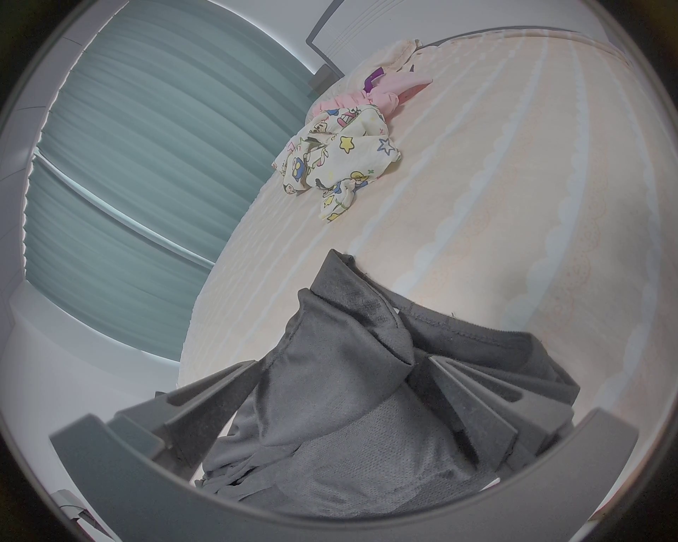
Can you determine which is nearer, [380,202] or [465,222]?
[465,222]

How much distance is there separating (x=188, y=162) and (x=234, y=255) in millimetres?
1070

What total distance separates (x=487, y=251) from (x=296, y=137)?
1.323ft

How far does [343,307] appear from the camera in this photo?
0.152 metres

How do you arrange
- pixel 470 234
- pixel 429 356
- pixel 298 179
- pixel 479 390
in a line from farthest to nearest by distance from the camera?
pixel 298 179 → pixel 470 234 → pixel 429 356 → pixel 479 390

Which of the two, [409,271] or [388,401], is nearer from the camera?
[388,401]

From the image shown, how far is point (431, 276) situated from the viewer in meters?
0.127

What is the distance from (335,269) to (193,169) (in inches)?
63.31

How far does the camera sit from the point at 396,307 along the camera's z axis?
132mm

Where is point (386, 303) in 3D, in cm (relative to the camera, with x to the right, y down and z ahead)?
(3.5, 2.4, 13.1)

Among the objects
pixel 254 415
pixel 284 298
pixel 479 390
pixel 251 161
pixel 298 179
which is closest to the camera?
pixel 479 390

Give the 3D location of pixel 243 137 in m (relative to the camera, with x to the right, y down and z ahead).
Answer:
(-0.723, -1.023, 1.109)

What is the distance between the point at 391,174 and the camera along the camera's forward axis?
0.208 metres

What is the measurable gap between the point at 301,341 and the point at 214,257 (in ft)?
5.534

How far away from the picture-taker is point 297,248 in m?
0.291

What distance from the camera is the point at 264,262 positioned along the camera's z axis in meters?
0.384

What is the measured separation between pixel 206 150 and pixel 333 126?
4.590ft

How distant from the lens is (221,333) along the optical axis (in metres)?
0.413

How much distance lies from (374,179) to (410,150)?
0.063 meters

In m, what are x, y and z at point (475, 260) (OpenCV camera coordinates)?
(0.094, -0.007, 0.108)

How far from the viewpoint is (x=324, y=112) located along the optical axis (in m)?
0.291

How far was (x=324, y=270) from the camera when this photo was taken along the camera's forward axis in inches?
7.29

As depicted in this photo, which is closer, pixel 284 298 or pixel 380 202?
pixel 380 202
